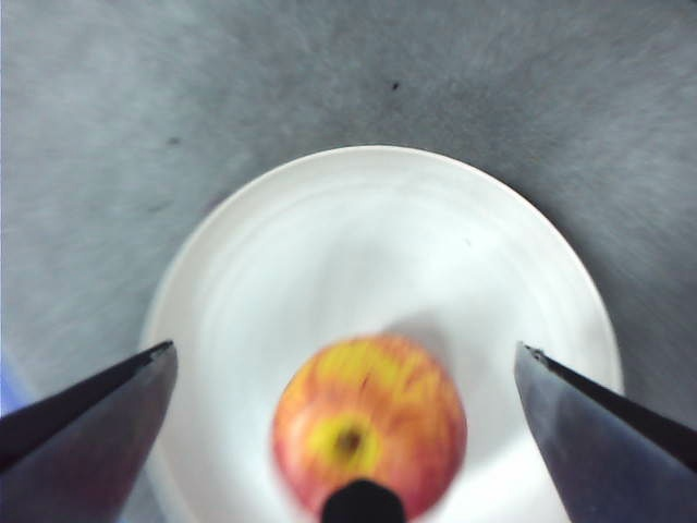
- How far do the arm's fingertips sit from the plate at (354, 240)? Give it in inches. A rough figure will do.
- 4 inches
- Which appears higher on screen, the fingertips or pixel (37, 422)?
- the fingertips
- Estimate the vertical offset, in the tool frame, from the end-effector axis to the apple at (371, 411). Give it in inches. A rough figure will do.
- 1 inch down
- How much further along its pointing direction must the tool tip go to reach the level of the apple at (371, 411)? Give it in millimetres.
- 12 millimetres
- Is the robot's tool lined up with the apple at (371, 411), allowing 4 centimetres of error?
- yes
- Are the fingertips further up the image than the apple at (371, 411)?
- yes
